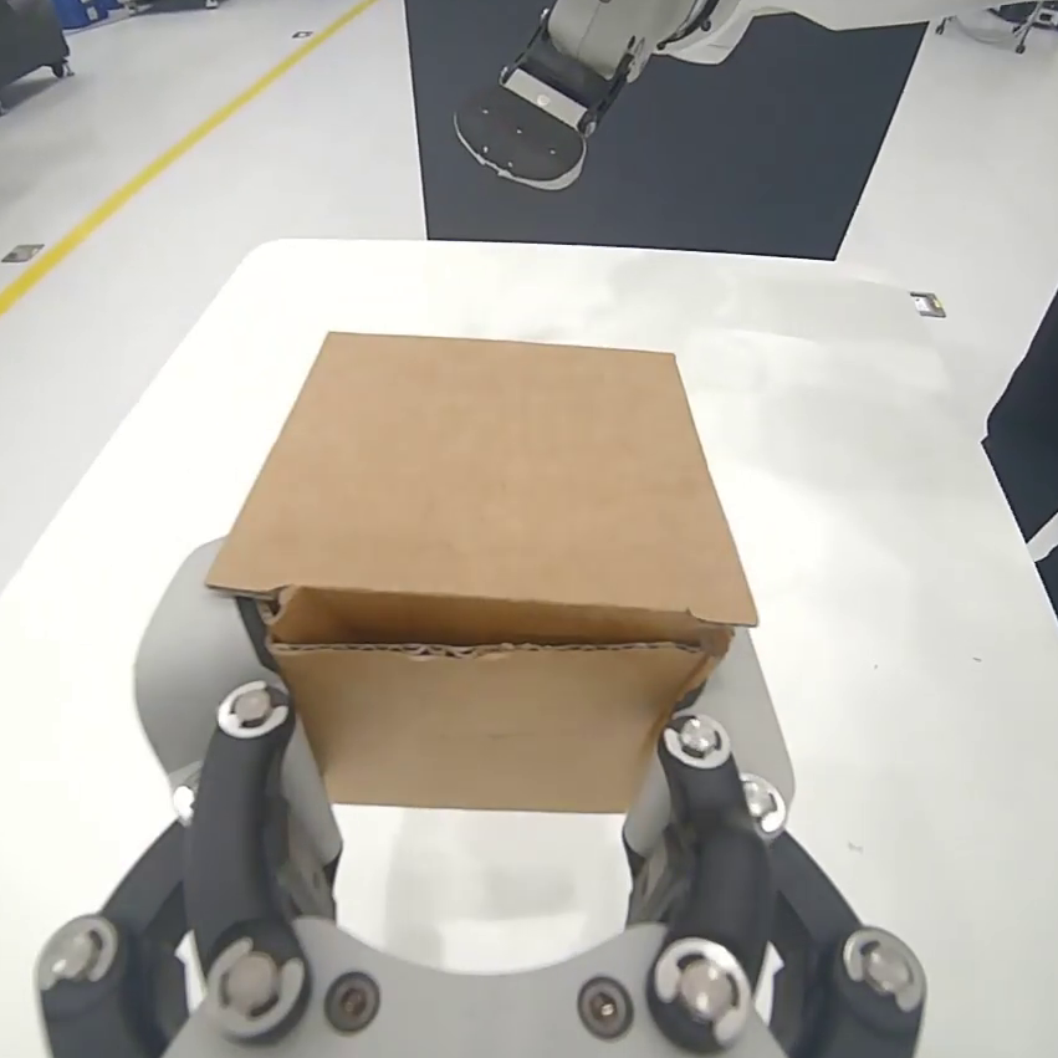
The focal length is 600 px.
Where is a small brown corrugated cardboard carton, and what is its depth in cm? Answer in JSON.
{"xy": [483, 547], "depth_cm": 9.6}
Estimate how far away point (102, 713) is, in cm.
30.1
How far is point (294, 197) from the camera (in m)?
2.144
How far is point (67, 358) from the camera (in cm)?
161.1
